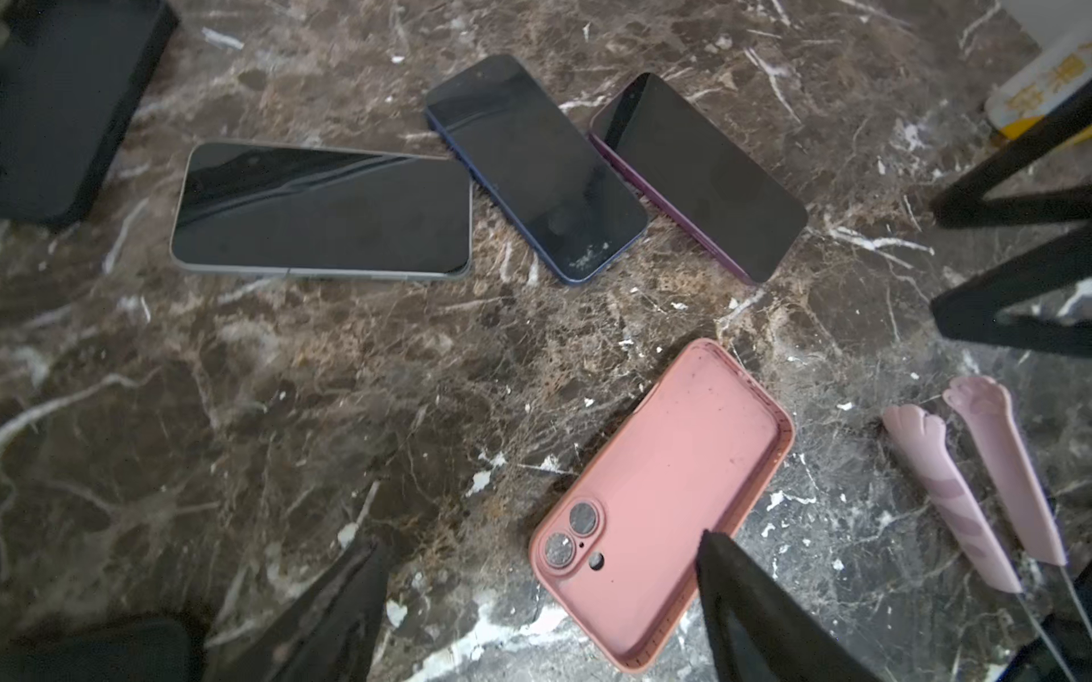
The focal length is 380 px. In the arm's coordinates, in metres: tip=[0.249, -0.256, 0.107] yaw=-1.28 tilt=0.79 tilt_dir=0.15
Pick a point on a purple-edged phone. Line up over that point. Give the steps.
Purple-edged phone: pixel (700, 174)
Going straight down, the gripper lands at: (508, 520)
Gap right in the image ≈ 0.118 m
Gap up in the image ≈ 0.192 m
Image right, in the arm's axes = (cos(yaw), sin(yaw)) = (cos(-1.28), sin(-1.28)) = (0.287, -0.958)
Image up, in the arm's axes = (-sin(yaw), cos(yaw)) = (0.958, 0.287)
Move = gap right × image right + gap up × image up = 0.118 × (0.287, -0.958) + 0.192 × (0.958, 0.287) = (0.218, -0.058) m
New position = tip + move = (0.249, -0.256) + (0.218, -0.058) = (0.467, -0.314) m
Length of the move = √(0.218² + (-0.058)²) = 0.226 m
Lined up already (within 0.02 m)? 0.226 ≥ 0.02, so no
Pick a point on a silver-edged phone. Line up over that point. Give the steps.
Silver-edged phone: pixel (322, 209)
Going straight down, the gripper lands at: (508, 520)
Gap right in the image ≈ -0.105 m
Gap up in the image ≈ 0.147 m
Image right, in the arm's axes = (cos(yaw), sin(yaw)) = (cos(-1.28), sin(-1.28)) = (0.287, -0.958)
Image up, in the arm's axes = (-sin(yaw), cos(yaw)) = (0.958, 0.287)
Move = gap right × image right + gap up × image up = -0.105 × (0.287, -0.958) + 0.147 × (0.958, 0.287) = (0.111, 0.143) m
New position = tip + move = (0.249, -0.256) + (0.111, 0.143) = (0.360, -0.113) m
Length of the move = √(0.111² + 0.143²) = 0.181 m
Lined up already (within 0.02 m)? 0.181 ≥ 0.02, so no
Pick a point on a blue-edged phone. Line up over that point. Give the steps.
Blue-edged phone: pixel (532, 165)
Going straight down, the gripper lands at: (508, 520)
Gap right in the image ≈ 0.009 m
Gap up in the image ≈ 0.186 m
Image right, in the arm's axes = (cos(yaw), sin(yaw)) = (cos(-1.28), sin(-1.28)) = (0.287, -0.958)
Image up, in the arm's axes = (-sin(yaw), cos(yaw)) = (0.958, 0.287)
Move = gap right × image right + gap up × image up = 0.009 × (0.287, -0.958) + 0.186 × (0.958, 0.287) = (0.181, 0.045) m
New position = tip + move = (0.249, -0.256) + (0.181, 0.045) = (0.430, -0.211) m
Length of the move = √(0.181² + 0.045²) = 0.187 m
Lined up already (within 0.02 m)? 0.187 ≥ 0.02, so no
